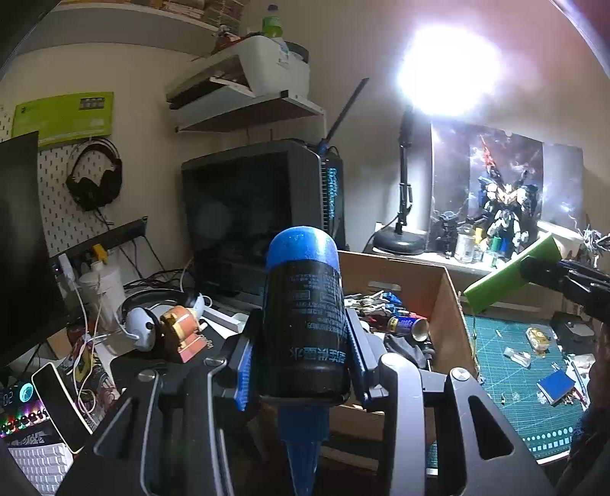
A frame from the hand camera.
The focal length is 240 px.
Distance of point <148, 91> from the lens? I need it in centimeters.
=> Around 53.6 centimeters
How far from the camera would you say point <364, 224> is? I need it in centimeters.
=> Around 75.4 centimeters
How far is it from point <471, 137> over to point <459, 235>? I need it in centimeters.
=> Around 31.8 centimeters
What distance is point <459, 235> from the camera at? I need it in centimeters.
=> Around 49.9 centimeters
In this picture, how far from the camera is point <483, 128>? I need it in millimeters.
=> Around 473 millimeters
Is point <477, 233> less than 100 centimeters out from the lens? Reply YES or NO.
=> YES
